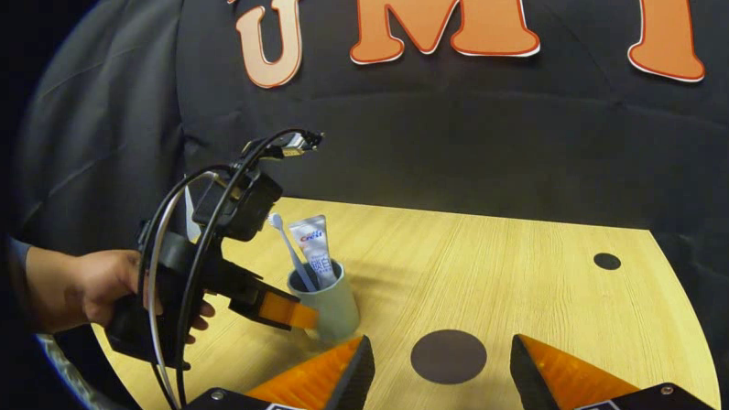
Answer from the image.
Tell me if the point at (507, 4) is beyond 82 centimetres from the camera. (yes/no)
=> No
Tell me the distance from the viewpoint to the point at (365, 52).
=> ~54.2 centimetres
The point at (538, 299): less than 58 centimetres from camera? (yes/no)
=> Yes
How far is the point at (587, 331) from where the picture was taken?
=> ~27.7 centimetres
Between the point at (654, 376) and the point at (507, 4), what's the distance?
=> ~67.9 centimetres
